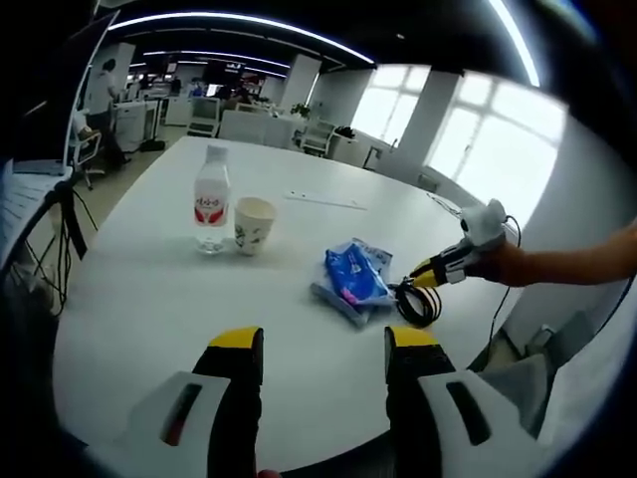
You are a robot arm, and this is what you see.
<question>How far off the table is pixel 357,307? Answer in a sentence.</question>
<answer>Pixel 357,307 is 0.025 m above the table.</answer>
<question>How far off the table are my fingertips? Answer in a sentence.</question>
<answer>The fingertips are 0.141 m off the table.</answer>
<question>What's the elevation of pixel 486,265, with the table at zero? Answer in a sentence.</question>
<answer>Pixel 486,265 is 0.161 m above the table.</answer>
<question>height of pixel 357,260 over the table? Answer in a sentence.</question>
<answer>Measured up from the table, pixel 357,260 is at 0.033 m.</answer>
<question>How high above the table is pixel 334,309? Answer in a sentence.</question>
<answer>Measured up from the table, pixel 334,309 is at 0.000 m.</answer>
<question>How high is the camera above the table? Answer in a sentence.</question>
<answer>The lens's height over the table is 0.246 m.</answer>
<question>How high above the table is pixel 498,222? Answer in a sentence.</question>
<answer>Relative to the table, the height of pixel 498,222 is 0.228 m.</answer>
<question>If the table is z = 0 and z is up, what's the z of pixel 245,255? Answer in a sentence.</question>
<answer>Relative to the table, the height of pixel 245,255 is 0.000 m.</answer>
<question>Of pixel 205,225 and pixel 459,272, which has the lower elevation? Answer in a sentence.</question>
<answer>Of pixel 205,225 and pixel 459,272, pixel 205,225 is lower.</answer>
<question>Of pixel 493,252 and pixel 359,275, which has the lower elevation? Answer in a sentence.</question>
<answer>The one that's lower is pixel 359,275.</answer>
